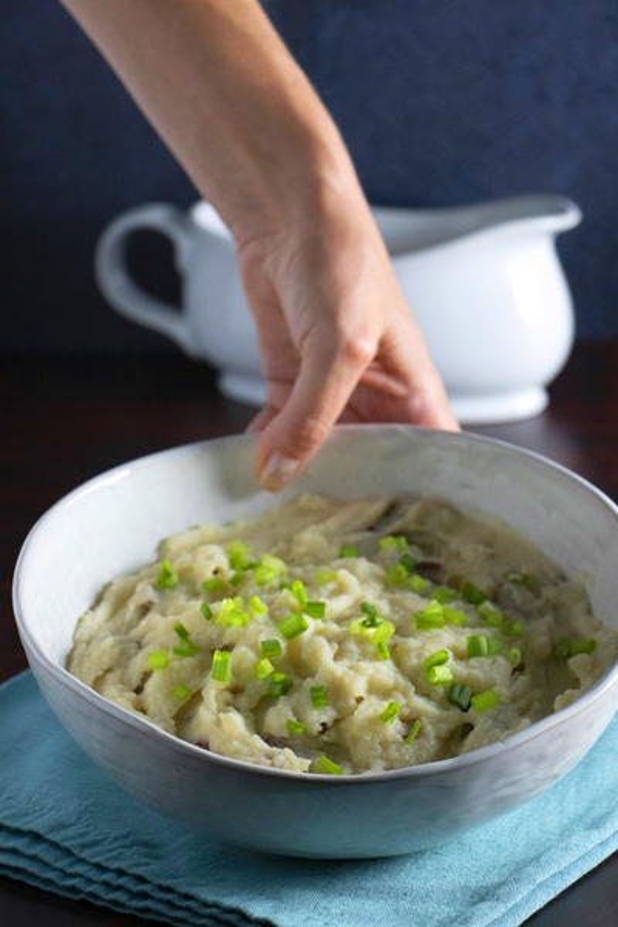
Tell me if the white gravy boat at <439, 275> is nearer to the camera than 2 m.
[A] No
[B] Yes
[B] Yes
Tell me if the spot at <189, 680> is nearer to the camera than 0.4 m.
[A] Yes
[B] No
[B] No
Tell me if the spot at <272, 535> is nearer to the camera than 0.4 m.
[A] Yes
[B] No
[B] No
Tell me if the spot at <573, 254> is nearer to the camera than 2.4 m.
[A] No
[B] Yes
[B] Yes
